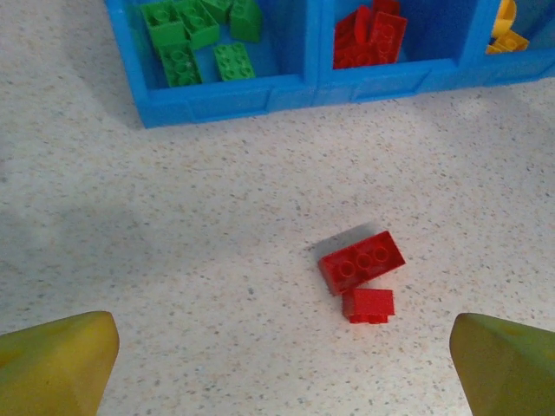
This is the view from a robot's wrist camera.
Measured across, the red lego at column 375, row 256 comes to 3.0 centimetres.
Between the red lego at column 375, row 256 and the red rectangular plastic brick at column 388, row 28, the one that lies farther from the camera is the red rectangular plastic brick.
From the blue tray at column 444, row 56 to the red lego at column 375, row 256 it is 21.4 centimetres.
